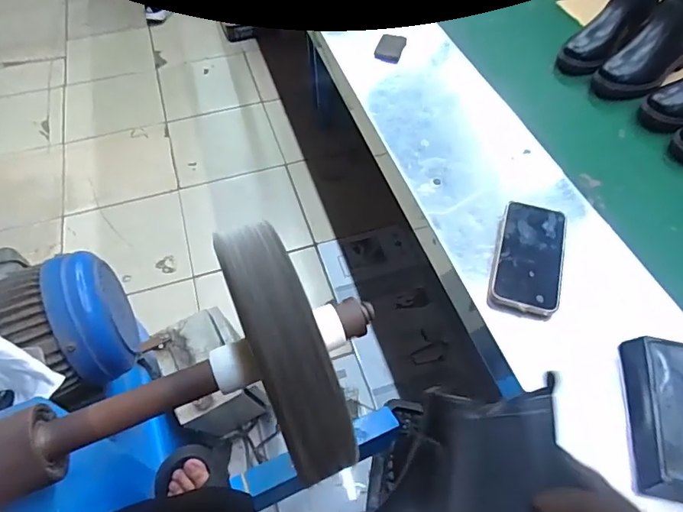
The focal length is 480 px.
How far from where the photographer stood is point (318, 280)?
1532mm

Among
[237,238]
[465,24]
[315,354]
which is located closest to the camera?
[315,354]

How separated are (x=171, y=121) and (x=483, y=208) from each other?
1.67m

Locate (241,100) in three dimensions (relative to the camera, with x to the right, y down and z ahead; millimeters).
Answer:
(-432, -674, 2097)

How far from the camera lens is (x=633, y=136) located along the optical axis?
788 mm

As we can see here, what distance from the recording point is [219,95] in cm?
211.9

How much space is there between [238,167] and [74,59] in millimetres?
1187

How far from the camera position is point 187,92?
2.14 metres

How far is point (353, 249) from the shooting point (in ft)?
5.19

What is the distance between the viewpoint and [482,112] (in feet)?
2.63

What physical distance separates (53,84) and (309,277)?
1.69 meters

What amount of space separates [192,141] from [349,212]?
799 millimetres

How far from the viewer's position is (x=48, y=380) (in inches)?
23.61

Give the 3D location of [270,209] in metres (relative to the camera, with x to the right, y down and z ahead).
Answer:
(-0.249, -0.161, 1.685)

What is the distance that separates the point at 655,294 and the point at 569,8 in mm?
755

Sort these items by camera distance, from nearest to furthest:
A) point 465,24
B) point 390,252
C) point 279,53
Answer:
point 465,24 → point 390,252 → point 279,53

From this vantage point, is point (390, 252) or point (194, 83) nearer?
point (390, 252)

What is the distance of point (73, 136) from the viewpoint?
2.01 metres

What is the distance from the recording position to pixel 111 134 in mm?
1996

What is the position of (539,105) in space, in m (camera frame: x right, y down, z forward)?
(0.363, -0.275, 0.885)

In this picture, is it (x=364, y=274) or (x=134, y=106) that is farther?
(x=134, y=106)

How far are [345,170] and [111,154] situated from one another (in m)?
1.00

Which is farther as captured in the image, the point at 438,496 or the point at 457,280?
the point at 457,280
